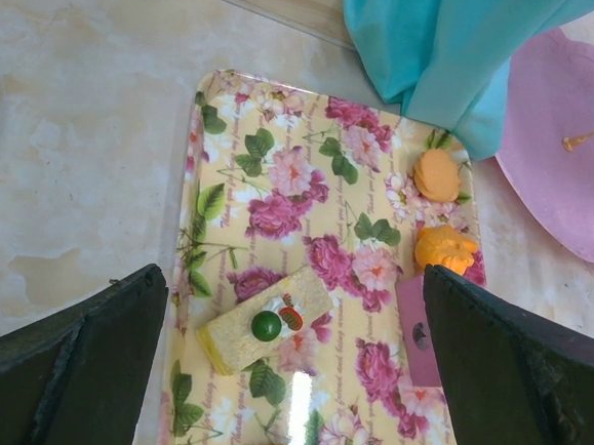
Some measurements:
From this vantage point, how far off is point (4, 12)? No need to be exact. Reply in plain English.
The distance from the camera to point (4, 12) is 25 centimetres.
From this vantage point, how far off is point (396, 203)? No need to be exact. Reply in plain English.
The distance from the camera to point (396, 203) is 32 centimetres.
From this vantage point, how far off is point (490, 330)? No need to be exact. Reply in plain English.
The distance from the camera to point (490, 330) is 10 centimetres.
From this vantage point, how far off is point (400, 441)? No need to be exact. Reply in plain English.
The distance from the camera to point (400, 441) is 26 centimetres.
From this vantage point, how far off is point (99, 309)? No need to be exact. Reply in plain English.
The distance from the camera to point (99, 309) is 10 centimetres.
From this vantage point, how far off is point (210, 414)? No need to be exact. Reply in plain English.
The distance from the camera to point (210, 414) is 23 centimetres.
